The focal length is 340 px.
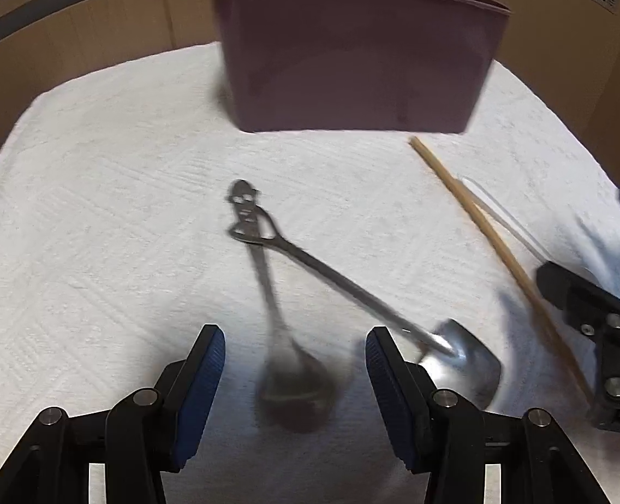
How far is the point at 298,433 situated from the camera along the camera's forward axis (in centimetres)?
11.5

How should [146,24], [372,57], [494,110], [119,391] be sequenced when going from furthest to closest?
[146,24] → [494,110] → [372,57] → [119,391]

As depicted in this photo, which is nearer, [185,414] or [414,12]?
[185,414]

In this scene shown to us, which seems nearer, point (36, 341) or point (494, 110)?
point (36, 341)

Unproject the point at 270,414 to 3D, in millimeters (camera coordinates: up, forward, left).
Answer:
(-63, 119, 15)

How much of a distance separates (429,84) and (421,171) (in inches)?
2.30

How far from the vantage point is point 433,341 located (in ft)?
0.451

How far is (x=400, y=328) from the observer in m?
0.141

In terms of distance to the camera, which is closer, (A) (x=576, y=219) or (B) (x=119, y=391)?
(B) (x=119, y=391)

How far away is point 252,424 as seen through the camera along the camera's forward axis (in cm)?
11.6

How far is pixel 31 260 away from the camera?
0.148 m

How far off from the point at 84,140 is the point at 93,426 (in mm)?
230

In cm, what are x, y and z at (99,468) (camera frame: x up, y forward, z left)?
(-9.2, 9.8, 8.7)

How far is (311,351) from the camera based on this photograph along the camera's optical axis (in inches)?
5.28

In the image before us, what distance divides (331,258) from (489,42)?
0.556 feet

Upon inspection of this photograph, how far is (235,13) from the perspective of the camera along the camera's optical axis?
5.56 inches

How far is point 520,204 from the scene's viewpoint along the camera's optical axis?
18.5 centimetres

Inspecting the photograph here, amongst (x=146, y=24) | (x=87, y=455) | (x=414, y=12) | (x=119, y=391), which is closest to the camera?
(x=87, y=455)

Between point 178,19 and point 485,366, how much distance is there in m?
0.407

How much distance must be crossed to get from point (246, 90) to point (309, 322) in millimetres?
141

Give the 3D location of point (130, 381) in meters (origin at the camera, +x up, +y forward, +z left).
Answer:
(-0.056, 0.121, 0.076)

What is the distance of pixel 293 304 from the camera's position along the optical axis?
146mm

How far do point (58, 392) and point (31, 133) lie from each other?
244 mm
